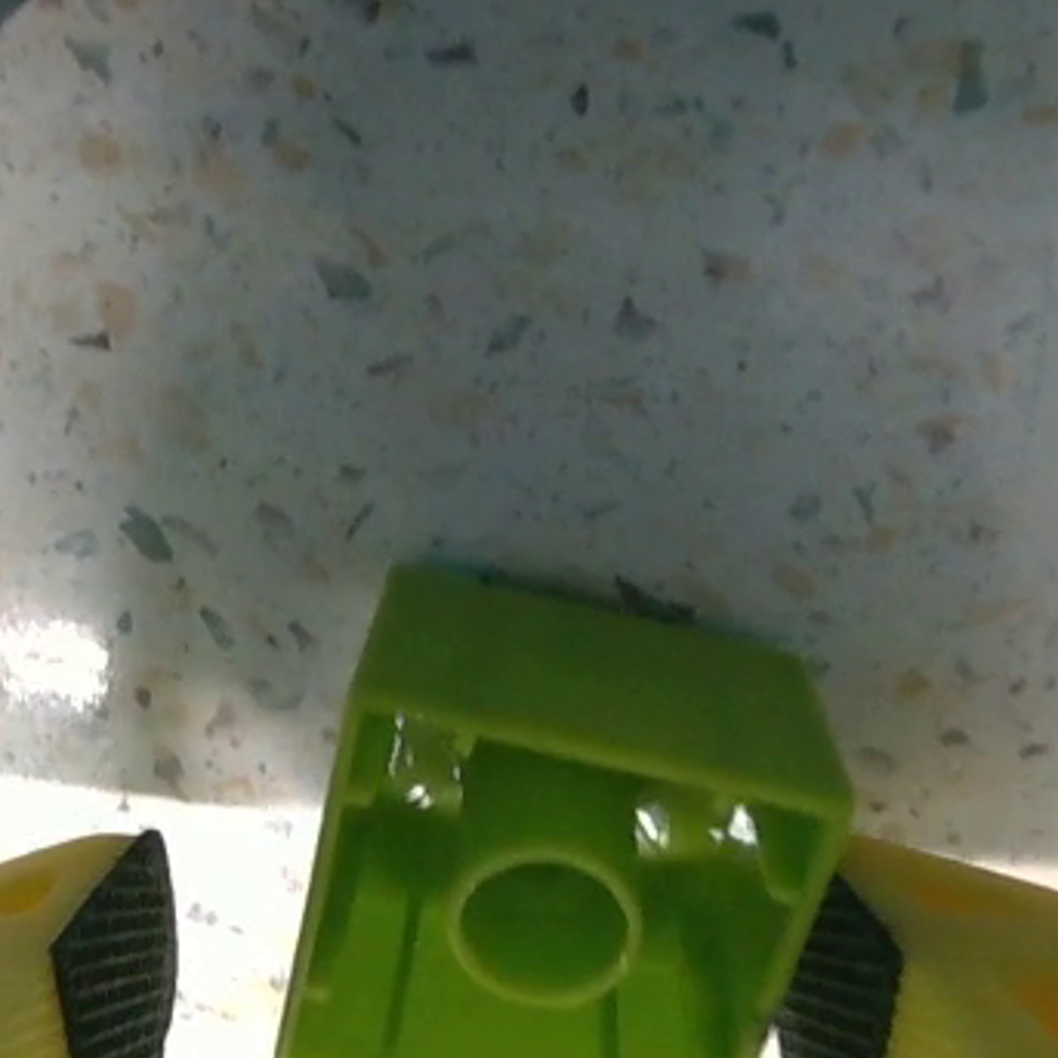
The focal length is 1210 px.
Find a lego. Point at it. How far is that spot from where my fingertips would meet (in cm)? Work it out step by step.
Where the fingertips would meet: at (469, 895), depth ≈ 9.3 cm
Lego: at (587, 812), depth ≈ 8.4 cm
Forward = object depth - fingertip depth = 8.4 - 9.3 = -0.9 cm
Right of the fingertips ≈ 0.8 cm
Down from the fingertips ≈ -0.9 cm
Total distance = √(forward² + right² + down²) = √((-0.9)² + 0.8² + (-0.9)²) = 1.5 cm
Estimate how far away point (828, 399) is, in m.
0.09
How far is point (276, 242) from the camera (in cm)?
8.8
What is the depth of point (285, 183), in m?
0.09
